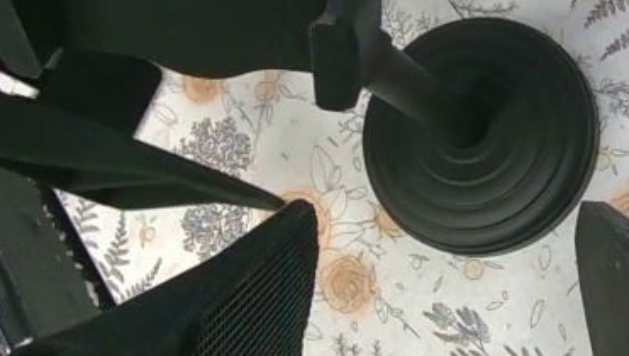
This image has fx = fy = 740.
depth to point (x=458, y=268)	34 centimeters
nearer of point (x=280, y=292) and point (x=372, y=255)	point (x=280, y=292)
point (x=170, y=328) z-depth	9 centimeters
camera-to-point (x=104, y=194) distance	31 centimeters
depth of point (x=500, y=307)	32 centimeters
